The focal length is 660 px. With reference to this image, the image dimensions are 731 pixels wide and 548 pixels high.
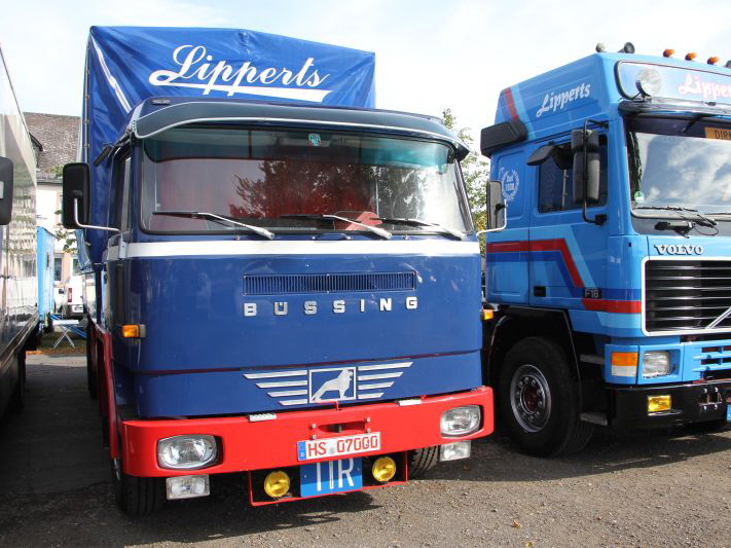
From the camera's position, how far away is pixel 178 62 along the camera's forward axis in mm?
5825

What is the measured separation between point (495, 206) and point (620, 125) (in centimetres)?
115

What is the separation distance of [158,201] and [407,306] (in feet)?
5.27

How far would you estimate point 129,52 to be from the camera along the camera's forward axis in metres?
5.69

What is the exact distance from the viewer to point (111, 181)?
187 inches

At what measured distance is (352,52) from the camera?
646cm

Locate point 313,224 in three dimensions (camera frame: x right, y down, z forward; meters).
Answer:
(-0.31, -0.30, 3.95)

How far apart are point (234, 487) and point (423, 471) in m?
1.41

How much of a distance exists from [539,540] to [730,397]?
2.27 metres

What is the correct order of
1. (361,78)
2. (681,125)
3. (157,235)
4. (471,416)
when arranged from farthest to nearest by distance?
1. (361,78)
2. (681,125)
3. (471,416)
4. (157,235)

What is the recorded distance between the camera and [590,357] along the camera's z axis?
17.4 ft

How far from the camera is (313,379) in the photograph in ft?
12.7

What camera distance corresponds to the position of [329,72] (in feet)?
20.6

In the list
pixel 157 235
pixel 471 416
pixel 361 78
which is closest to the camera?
pixel 157 235

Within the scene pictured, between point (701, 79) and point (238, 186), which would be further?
point (701, 79)

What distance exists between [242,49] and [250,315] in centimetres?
322

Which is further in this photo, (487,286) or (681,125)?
(487,286)

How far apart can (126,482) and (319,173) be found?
2.24 metres

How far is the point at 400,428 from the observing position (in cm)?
401

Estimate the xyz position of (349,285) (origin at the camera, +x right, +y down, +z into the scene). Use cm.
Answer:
(-10, 7, 396)

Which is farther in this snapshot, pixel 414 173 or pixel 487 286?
pixel 487 286

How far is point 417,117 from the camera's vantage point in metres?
4.46

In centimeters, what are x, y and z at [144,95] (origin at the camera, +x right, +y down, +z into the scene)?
(-193, -156, 573)
